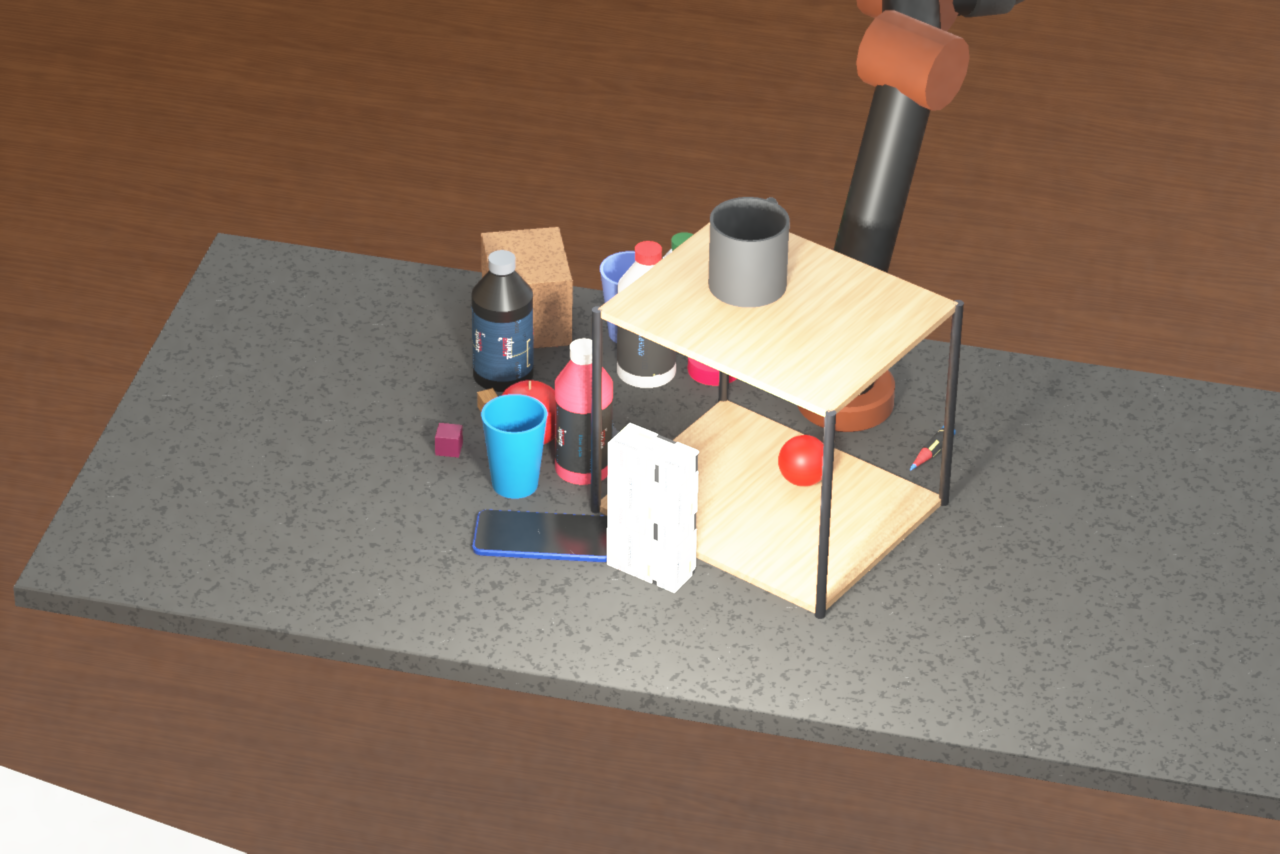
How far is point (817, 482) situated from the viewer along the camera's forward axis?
14.351 ft

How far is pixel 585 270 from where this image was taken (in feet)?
20.270

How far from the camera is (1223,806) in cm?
402.9

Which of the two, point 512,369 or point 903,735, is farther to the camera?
point 512,369

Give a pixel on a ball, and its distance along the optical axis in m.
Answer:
(801, 460), 4.349 m

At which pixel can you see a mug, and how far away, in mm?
(748, 251), 4161 mm

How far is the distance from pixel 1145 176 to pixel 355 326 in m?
2.133

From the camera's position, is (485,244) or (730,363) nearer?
(730,363)

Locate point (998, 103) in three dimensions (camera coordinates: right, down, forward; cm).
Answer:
(59.2, -53.4, 657.4)

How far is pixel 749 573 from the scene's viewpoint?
4.266 metres

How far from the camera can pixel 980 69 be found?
6.657 m

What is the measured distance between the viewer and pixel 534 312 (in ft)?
14.987

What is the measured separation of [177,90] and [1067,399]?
2.449 metres

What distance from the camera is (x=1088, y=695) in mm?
4128

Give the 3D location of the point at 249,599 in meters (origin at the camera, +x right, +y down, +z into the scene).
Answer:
(-0.415, 0.183, 4.234)

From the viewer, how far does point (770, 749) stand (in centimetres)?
530.3

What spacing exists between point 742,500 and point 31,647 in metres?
1.454

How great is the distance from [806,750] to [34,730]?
1030 mm

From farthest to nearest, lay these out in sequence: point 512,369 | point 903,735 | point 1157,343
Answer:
point 1157,343
point 512,369
point 903,735
